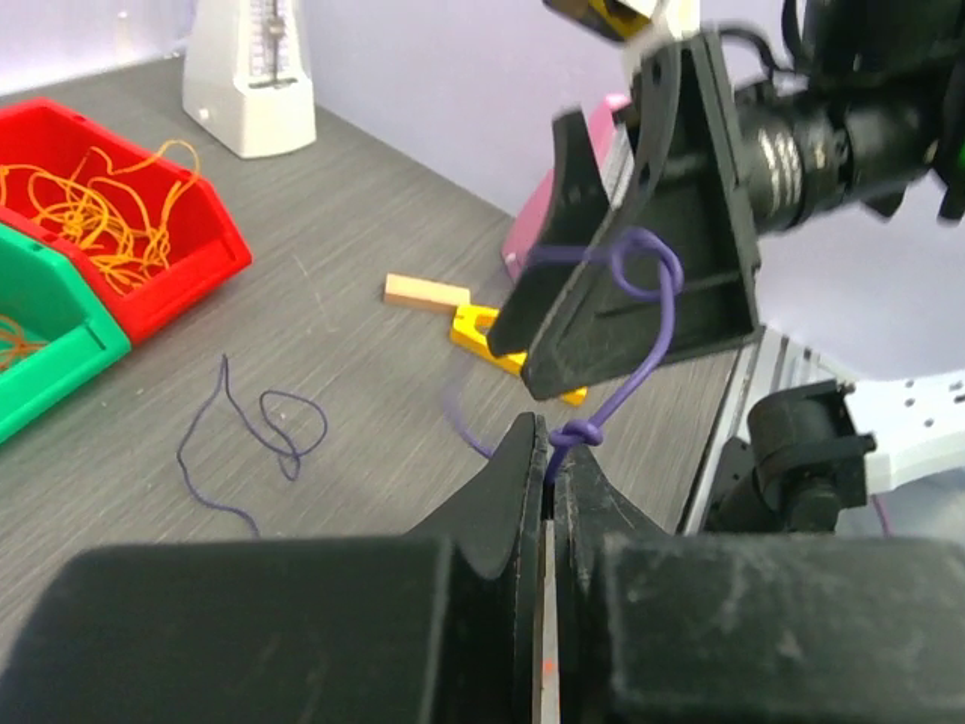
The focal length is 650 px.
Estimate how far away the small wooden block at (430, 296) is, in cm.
56.0
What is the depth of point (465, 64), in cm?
72.1
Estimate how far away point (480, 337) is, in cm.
56.2
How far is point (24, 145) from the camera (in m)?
0.472
